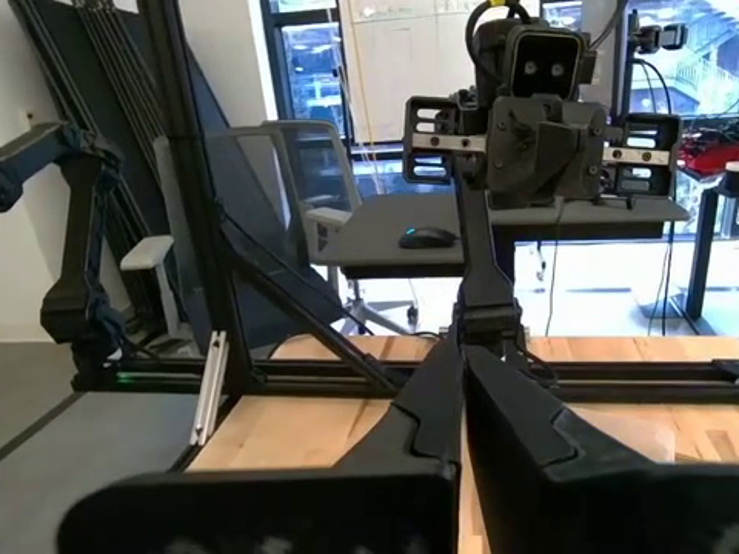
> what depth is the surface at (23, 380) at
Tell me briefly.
8.5 feet from the camera.
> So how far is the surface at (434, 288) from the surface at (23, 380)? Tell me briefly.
Just about 6.9 feet.
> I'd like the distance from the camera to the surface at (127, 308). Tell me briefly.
I'd say 10.2 feet.
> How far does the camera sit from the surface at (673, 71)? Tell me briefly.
Around 9.7 feet.
